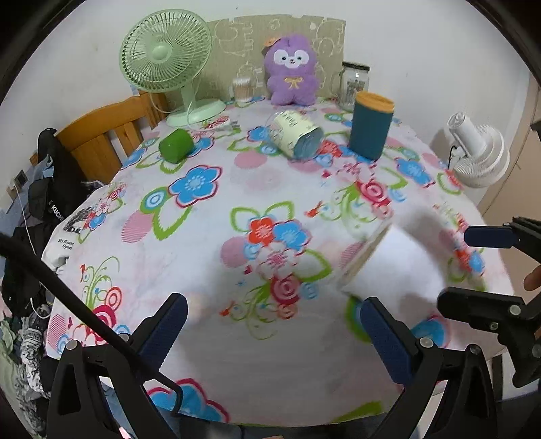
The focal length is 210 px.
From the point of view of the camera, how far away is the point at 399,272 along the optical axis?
0.423 feet

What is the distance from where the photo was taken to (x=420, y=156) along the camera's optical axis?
33.2cm

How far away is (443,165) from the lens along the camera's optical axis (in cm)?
31.9

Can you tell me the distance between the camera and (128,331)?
0.16m

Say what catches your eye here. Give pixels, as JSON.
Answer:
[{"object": "green fan", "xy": [168, 58]}]

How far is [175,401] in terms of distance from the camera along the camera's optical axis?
120 millimetres

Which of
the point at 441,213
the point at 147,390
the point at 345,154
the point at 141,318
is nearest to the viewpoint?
the point at 147,390

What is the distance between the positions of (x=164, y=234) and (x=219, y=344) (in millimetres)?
151

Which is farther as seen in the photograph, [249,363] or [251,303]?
[251,303]

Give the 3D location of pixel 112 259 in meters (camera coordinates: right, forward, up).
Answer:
(-0.213, 0.216, -0.031)

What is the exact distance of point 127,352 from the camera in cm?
5.2

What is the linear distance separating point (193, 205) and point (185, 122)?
0.33 meters

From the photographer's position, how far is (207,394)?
13.1 cm

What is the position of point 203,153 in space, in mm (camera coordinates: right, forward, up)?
(-127, 344, 150)

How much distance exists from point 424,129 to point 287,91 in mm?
592

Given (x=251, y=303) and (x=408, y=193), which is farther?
(x=408, y=193)

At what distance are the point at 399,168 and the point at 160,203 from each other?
395mm

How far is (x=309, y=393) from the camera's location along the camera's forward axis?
0.429 feet
